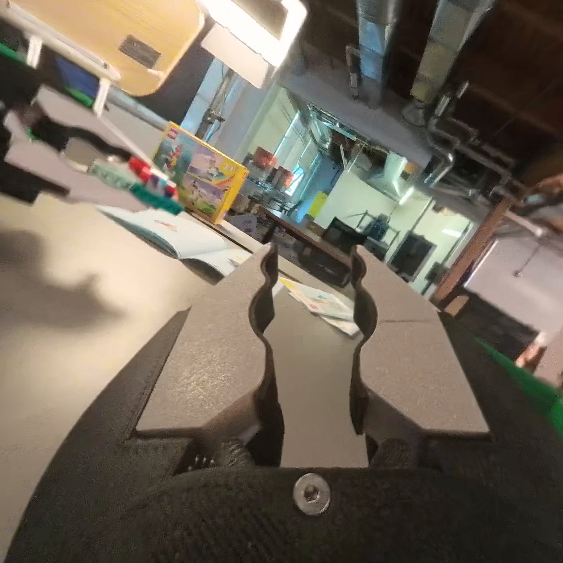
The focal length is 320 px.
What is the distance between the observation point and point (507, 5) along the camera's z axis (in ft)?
7.67

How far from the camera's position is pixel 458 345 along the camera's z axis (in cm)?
7.8

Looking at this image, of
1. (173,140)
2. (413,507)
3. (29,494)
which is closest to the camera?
(413,507)

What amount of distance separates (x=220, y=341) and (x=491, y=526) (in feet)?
0.22

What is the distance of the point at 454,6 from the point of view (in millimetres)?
2313

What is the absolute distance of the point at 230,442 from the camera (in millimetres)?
62

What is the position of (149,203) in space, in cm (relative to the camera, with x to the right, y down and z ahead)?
(-12.2, -7.5, 31.4)

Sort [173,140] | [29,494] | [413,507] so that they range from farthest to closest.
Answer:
[173,140]
[29,494]
[413,507]

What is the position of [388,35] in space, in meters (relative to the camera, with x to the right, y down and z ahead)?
(1.092, -2.474, 2.999)

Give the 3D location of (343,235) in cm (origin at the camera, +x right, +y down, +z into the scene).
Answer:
(73.2, -53.6, 352.3)

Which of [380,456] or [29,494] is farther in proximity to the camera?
[29,494]

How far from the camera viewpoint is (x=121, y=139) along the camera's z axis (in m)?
0.30

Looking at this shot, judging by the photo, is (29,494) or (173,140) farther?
(173,140)

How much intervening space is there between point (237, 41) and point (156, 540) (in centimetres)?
106.9

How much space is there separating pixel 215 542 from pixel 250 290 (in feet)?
0.22

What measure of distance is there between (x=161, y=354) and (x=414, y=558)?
67 millimetres

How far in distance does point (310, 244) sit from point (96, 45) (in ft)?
6.95

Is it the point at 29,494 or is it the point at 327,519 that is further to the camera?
the point at 29,494

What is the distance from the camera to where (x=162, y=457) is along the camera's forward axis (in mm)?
63

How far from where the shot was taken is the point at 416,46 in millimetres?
3568

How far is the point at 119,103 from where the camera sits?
3656mm

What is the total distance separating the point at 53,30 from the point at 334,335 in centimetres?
73.8

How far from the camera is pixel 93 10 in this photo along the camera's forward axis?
636mm
